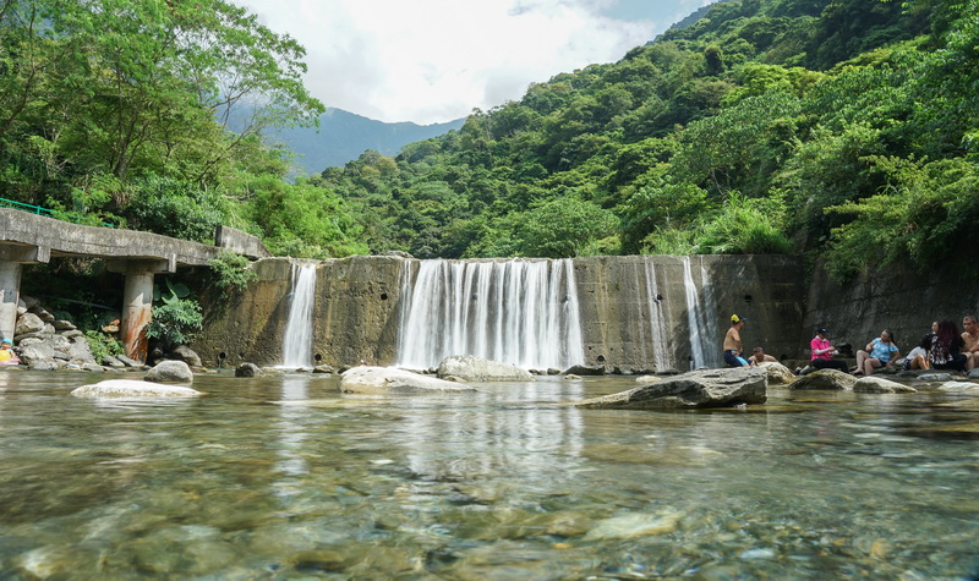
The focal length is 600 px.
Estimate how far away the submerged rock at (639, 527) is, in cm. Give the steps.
Endpoints: (590, 529), (678, 523)
Actual size ≈ 22.4 cm
Size in pixels = √((678 − 590)² + (529 − 523)²) = 88 px
Depth = focal length × actual size ÷ size in pixels = 600 × 22.4 ÷ 88 = 152.7 cm
